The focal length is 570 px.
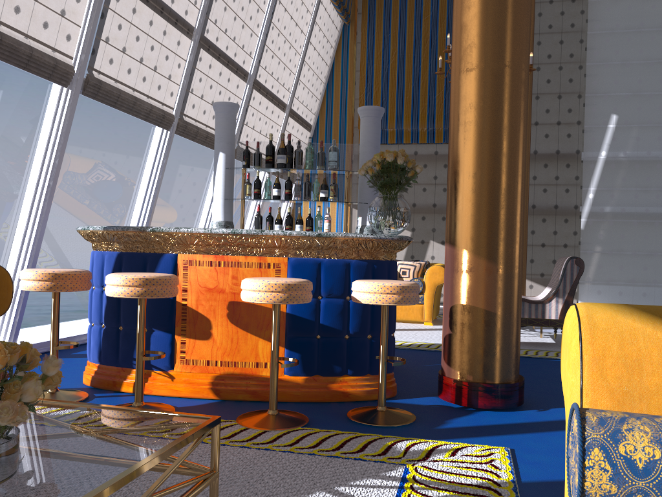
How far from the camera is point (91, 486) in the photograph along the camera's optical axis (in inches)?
115

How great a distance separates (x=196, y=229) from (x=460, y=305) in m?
1.71

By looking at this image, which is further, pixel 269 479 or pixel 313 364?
pixel 313 364

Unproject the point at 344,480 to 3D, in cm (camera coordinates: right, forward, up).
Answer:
(1, 234, -92)

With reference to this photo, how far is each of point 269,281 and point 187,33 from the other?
3876mm

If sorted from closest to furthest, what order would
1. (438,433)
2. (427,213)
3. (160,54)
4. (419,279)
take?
(438,433), (160,54), (419,279), (427,213)

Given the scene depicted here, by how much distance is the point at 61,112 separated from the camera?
14.8 feet

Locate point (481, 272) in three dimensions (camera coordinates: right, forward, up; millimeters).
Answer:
(853, 3528, -108)

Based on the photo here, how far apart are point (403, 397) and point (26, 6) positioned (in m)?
3.68

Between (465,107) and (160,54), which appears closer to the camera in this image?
(465,107)

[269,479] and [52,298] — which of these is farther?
[52,298]

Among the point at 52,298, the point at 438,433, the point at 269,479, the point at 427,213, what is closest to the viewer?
the point at 269,479

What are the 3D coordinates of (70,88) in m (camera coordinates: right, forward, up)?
(-2.14, 4.50, 1.30)

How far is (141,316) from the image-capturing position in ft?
10.5

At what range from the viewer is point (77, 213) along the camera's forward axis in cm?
2492

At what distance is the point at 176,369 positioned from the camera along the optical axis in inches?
143

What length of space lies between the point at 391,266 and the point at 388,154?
722 mm

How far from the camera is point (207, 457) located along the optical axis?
2548 millimetres

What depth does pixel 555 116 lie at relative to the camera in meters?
9.45

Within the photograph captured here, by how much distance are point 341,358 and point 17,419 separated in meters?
2.39

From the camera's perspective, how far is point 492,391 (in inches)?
138

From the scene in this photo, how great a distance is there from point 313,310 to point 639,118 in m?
7.69

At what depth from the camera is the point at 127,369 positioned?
3690 millimetres
